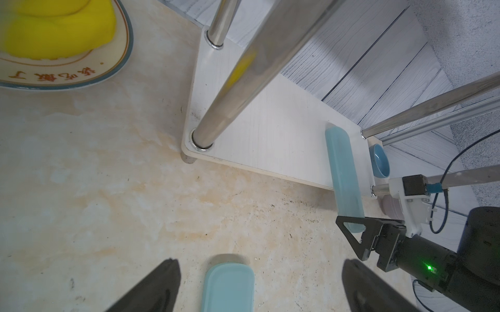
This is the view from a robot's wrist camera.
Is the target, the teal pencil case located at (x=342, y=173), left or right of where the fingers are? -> Looks like right.
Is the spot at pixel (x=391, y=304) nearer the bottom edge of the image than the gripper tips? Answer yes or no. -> Yes.
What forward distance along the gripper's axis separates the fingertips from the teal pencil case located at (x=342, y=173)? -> The teal pencil case located at (x=342, y=173): 25.4 centimetres.
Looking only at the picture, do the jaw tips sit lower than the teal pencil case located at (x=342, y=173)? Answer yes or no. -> Yes.
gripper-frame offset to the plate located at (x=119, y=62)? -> Shift 17.7 centimetres left, 9.8 centimetres up and 19.7 centimetres forward.
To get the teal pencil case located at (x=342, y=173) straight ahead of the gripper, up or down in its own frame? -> It's down in the gripper's frame.
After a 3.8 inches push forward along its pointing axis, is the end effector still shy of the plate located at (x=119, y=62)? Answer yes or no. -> Yes
